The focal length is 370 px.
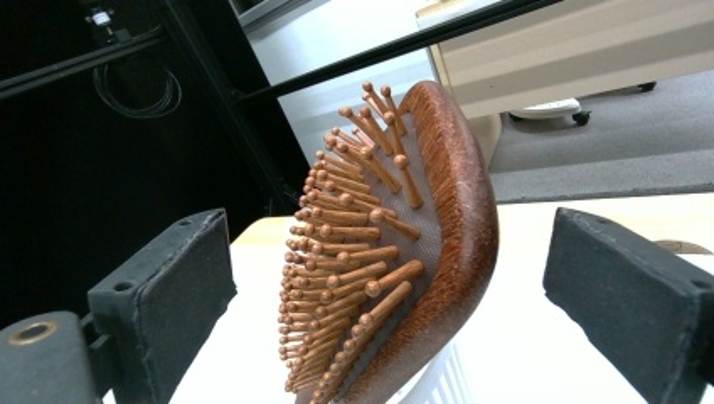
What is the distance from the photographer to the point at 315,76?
113.9 cm

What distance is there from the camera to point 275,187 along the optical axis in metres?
1.518

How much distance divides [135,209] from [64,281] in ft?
0.976

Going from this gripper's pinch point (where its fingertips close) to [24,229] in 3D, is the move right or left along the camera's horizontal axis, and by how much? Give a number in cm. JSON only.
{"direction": "left", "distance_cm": 95.1}

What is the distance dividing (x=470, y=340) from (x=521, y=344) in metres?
0.032

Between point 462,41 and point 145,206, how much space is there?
1226mm

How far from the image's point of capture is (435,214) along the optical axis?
0.280ft

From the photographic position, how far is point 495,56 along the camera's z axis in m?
1.179

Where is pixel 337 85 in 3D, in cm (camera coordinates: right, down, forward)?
(-7.5, -47.1, 147.3)

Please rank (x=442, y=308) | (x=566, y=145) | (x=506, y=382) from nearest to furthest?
(x=442, y=308) → (x=506, y=382) → (x=566, y=145)

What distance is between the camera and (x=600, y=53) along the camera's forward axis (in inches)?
41.68

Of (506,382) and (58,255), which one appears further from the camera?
(58,255)

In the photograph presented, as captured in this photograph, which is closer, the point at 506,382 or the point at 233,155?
the point at 506,382

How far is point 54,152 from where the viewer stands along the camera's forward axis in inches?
42.85

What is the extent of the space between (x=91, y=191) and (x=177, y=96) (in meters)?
0.442

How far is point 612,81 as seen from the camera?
3.603 ft

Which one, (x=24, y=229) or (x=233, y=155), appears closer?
(x=24, y=229)

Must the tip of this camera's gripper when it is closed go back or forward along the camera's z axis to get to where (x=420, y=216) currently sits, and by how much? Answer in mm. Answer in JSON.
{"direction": "back", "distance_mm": 24}

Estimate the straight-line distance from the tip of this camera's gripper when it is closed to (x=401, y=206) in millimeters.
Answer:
33

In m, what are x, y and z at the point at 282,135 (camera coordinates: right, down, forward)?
(-0.299, -0.268, 1.477)

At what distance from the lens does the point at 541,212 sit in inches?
14.27

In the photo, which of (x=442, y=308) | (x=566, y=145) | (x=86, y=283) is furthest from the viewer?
(x=566, y=145)

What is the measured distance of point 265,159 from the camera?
1492 mm

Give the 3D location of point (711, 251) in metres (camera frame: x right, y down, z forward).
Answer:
(0.253, 0.036, 0.259)

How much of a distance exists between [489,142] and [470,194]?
169.7cm

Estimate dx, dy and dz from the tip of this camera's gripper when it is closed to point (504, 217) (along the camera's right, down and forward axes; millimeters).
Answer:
(145, 10, 266)

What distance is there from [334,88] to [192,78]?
0.537 metres
